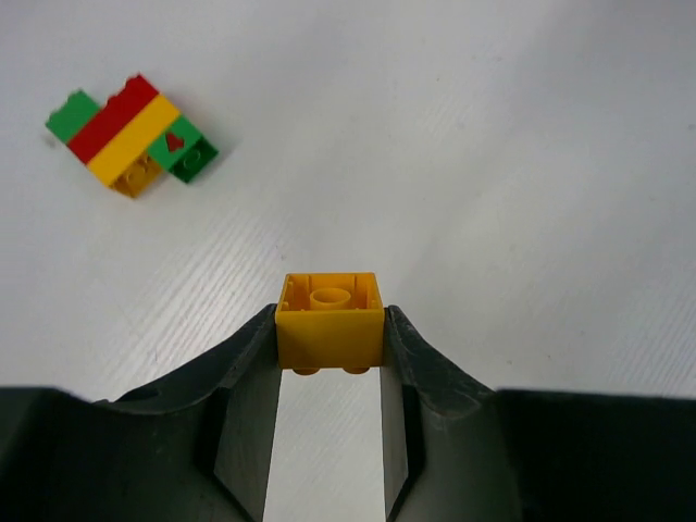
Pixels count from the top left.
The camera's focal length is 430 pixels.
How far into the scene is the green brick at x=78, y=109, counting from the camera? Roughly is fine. 25 cm
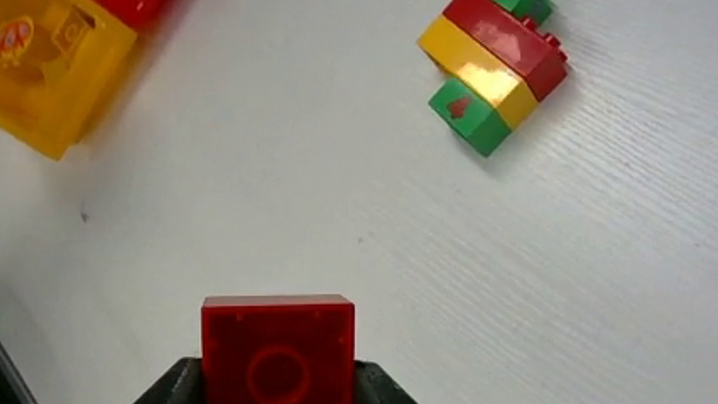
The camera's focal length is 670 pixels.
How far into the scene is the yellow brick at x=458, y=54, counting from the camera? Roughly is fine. 34 cm
